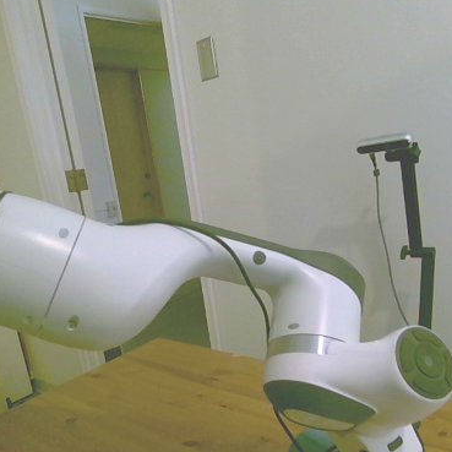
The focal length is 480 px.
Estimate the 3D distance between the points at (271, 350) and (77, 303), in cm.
20.4
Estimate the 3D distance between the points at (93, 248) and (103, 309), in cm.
4.7
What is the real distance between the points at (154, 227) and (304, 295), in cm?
16.6
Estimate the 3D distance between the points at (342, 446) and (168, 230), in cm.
37.9
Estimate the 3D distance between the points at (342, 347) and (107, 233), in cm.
23.6
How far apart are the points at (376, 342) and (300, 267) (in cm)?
10.8
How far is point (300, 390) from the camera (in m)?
0.45
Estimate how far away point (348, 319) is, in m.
0.48
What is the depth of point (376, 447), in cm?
53.8
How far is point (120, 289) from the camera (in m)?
0.37
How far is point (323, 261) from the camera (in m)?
0.50
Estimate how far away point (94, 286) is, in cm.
36.1
